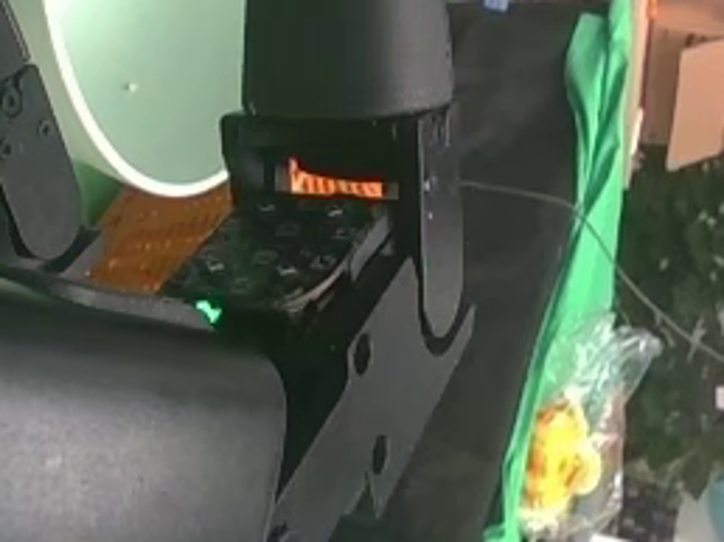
[request] Could you estimate how far point [624, 99] is from the camera in cm? No need to be exact. Don't use digits.
[reply] One hundred forty-two centimetres
[request] Tell me the distance from the viewpoint to point [489, 158]. I need it in cm. No need to be exact. Don't use digits.
[reply] One hundred thirty centimetres
[request] Tell me the distance between the camera and point [590, 464]. I need it in cm. No need to be exact. Don't use digits.
[reply] One hundred twenty-two centimetres
[request] Would you say point [523, 329] or point [77, 476] is farther from the camera?
[reply] Point [523, 329]
[request] Say whether point [534, 504] is located less than 300 centimetres from the camera that shot this.
[reply] Yes
[request] Guess how far point [582, 82] is from the lens. I need it in cm. No need to be exact. Don't use digits.
[reply] One hundred thirty-four centimetres
